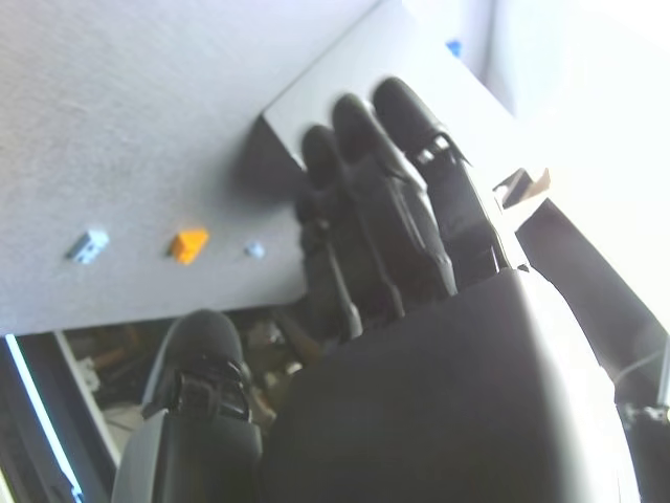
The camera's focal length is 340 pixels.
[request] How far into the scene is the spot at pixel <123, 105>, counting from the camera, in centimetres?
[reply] 22.1 cm
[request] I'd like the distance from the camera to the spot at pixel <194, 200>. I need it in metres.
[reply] 0.345 m
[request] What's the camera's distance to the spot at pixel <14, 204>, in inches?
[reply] 9.1 in
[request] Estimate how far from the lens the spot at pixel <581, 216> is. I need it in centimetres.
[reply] 51.8 cm
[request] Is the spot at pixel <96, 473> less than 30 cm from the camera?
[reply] No
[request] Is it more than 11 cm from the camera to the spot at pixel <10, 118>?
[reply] Yes
